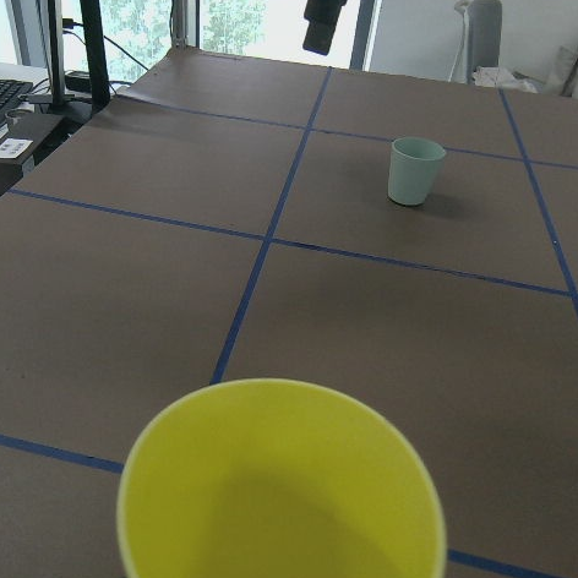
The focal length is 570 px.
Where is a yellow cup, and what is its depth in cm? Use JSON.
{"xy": [257, 480], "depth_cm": 17.0}
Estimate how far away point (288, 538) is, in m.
0.170
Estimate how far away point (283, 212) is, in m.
0.842
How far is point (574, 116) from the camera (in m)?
1.208
